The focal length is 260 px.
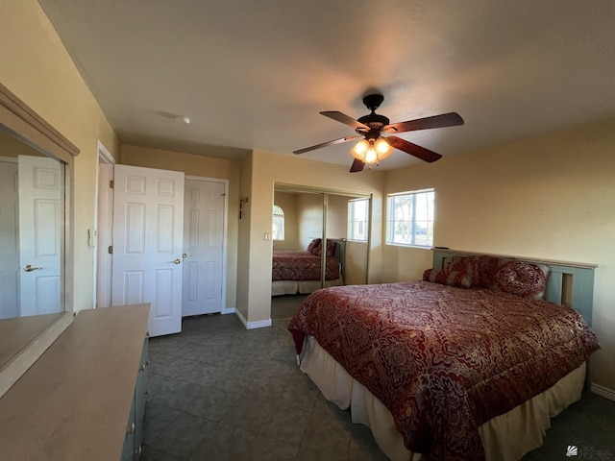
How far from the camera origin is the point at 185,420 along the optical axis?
1.87 metres

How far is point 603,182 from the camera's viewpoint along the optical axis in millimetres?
2314

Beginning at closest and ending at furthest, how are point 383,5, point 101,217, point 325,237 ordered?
point 383,5 < point 101,217 < point 325,237

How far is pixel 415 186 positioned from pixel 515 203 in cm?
135

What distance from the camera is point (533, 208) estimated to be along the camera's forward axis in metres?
2.77

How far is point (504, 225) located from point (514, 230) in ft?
0.39

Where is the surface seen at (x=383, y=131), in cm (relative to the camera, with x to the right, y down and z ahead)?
(56, -73, 188)

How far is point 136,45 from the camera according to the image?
149 cm

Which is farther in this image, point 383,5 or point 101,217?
point 101,217

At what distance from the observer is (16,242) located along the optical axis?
1063 millimetres

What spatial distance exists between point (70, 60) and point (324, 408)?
9.87ft

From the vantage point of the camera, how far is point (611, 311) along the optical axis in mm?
2260

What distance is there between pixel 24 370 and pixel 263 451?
4.43ft

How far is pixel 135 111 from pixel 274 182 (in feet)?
5.69

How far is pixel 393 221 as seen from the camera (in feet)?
14.7

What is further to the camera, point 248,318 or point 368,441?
point 248,318

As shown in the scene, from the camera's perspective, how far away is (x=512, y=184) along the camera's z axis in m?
2.93

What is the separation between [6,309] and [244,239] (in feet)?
9.10

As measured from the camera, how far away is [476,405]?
1.34 m

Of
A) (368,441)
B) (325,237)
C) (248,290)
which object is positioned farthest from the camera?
(325,237)

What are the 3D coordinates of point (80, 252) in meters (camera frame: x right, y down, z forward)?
(-1.62, 0.15, 1.82)

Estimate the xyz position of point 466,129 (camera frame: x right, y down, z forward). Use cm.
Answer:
(160, -102, 257)

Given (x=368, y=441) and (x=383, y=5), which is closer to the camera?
(x=383, y=5)
